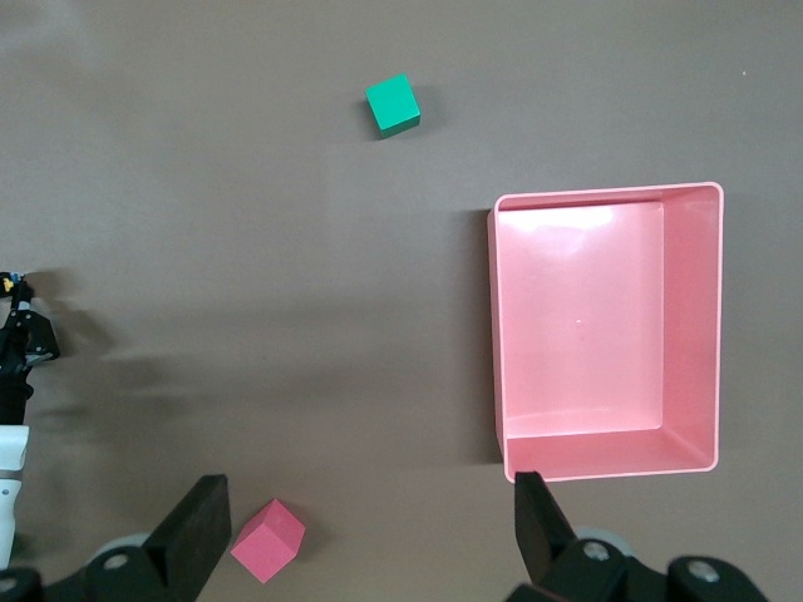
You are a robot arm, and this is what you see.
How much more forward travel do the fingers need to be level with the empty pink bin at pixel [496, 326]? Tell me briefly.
About 42.1 cm along the axis.
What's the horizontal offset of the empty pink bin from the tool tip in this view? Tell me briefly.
12.5 cm right.
